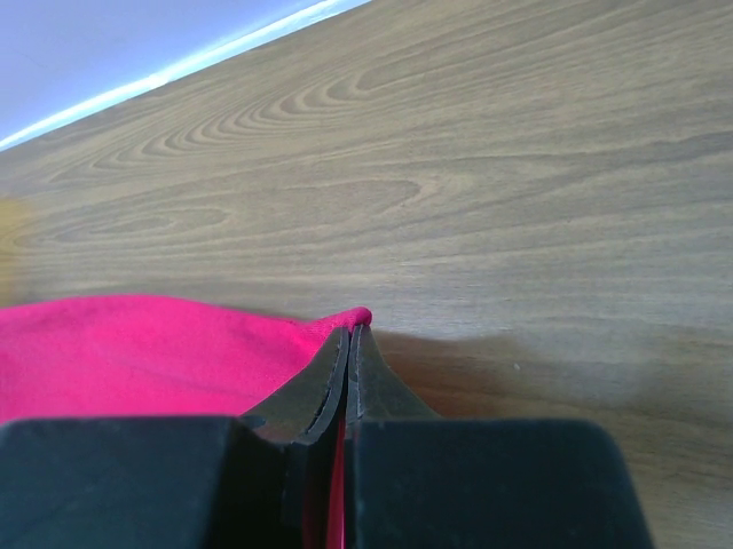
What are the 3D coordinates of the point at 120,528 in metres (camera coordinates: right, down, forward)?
(-0.016, 0.016, 0.029)

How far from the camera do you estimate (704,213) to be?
16.5 cm

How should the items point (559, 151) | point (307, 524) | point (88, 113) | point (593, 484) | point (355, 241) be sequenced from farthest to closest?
point (88, 113) → point (355, 241) → point (559, 151) → point (307, 524) → point (593, 484)

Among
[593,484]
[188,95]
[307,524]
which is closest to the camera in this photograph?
[593,484]

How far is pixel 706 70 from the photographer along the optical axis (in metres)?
0.175

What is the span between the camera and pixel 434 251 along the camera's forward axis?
0.729 feet

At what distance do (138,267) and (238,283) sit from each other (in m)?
0.127

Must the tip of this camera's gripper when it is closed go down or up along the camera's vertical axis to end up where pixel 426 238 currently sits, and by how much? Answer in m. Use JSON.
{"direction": "up", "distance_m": 0.039}

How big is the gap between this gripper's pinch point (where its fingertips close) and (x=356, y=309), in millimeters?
42

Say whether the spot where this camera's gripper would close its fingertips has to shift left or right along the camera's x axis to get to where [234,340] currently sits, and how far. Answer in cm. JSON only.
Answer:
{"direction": "left", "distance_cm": 8.0}

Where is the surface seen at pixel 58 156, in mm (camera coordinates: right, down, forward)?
(-357, -141, 516)

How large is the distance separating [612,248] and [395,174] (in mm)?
115

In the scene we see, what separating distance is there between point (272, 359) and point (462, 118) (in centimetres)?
17.0

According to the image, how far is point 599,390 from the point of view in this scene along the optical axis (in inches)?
6.71

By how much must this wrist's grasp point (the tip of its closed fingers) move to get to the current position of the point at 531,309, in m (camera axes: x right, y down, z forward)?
(0.074, -0.006, 0.042)

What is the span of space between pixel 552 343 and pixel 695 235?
0.065 meters

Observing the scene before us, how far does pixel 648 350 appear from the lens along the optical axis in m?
0.165

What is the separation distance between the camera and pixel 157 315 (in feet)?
1.108

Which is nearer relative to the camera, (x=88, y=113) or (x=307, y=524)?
(x=307, y=524)

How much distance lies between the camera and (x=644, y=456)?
0.519ft

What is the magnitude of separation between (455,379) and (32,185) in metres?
0.580

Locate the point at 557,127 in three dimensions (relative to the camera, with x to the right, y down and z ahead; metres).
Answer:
(0.085, -0.068, 0.202)

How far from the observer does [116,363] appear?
354 millimetres

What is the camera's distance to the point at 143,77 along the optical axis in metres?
0.439

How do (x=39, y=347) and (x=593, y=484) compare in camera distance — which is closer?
(x=593, y=484)

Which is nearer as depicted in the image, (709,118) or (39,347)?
(709,118)

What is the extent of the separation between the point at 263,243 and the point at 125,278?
16.0 centimetres
